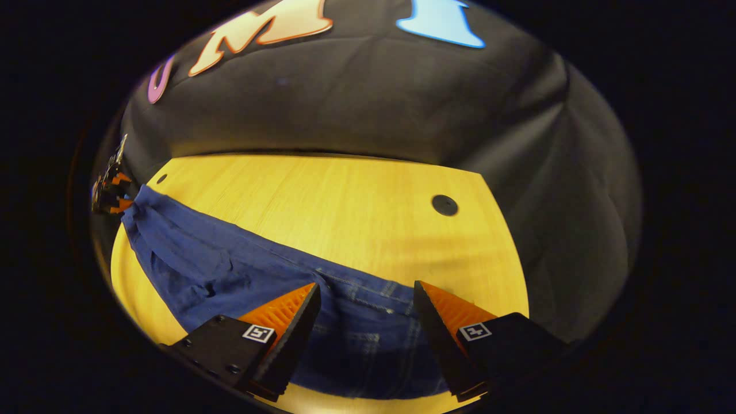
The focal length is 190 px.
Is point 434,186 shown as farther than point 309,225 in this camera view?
Yes

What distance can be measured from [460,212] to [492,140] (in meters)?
0.252

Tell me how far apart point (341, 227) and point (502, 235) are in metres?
0.301

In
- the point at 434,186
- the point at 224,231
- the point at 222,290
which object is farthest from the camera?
the point at 434,186

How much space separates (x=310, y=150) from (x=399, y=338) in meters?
0.447

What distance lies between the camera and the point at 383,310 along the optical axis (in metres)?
0.180

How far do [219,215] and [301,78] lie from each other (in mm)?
332

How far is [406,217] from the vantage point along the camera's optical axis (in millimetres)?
300

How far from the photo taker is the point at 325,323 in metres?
0.157

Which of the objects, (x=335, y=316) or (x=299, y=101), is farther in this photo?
(x=299, y=101)

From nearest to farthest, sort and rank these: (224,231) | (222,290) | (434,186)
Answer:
(222,290)
(224,231)
(434,186)

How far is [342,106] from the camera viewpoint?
12.31 inches

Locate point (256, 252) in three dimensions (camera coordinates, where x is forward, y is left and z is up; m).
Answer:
(0.213, 0.152, -0.063)

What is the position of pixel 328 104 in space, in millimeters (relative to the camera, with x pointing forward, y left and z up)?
(307, 80, 245)

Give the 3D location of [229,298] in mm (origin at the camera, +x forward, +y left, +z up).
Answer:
(154, 171, -122)

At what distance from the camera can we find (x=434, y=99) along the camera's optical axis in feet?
0.952

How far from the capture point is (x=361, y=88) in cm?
27.9

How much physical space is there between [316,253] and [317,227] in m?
0.049

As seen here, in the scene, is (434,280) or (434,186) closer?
(434,280)

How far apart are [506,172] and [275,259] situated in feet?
2.024

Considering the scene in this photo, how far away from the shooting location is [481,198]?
360 millimetres

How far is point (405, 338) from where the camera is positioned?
148 mm

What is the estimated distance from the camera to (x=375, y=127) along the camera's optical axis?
35.6 centimetres
